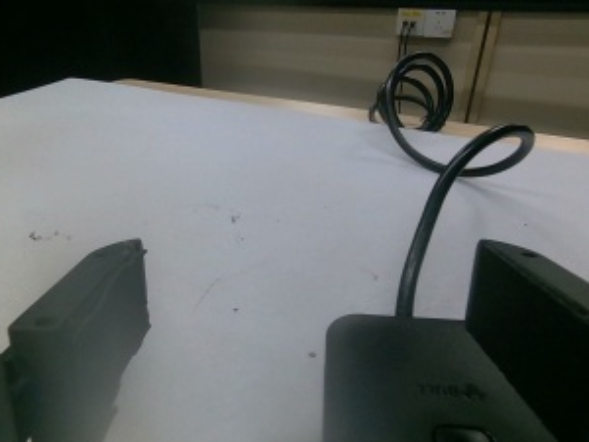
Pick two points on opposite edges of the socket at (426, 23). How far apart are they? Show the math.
Physical size ≈ 17.1 cm
Edges: (397, 22), (454, 25)
Size in pixels = √((454 - 397)² + (25 - 22)²) = 57 px
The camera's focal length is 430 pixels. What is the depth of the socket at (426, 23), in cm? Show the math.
Distance from the camera = focal length × physical size / size in pixels = 430 × 17.1 / 57 = 129.0 cm
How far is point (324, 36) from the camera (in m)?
1.493
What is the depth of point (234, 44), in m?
1.691
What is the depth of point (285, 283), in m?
0.225
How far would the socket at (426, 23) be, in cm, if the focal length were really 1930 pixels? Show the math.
Distance from the camera = focal length × physical size / size in pixels = 1930 × 17.1 / 57 = 579.0 cm
